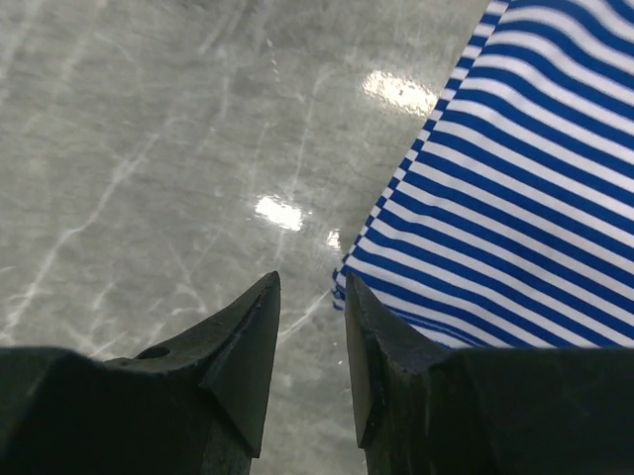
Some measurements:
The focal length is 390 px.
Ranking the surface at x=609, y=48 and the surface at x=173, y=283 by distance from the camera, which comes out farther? The surface at x=173, y=283.
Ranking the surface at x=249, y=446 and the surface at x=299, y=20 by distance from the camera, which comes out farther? The surface at x=299, y=20.
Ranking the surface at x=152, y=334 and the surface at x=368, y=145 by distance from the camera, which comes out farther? The surface at x=152, y=334.
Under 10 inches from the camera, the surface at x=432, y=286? Yep.
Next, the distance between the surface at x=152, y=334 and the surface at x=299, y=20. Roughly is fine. 8 inches.
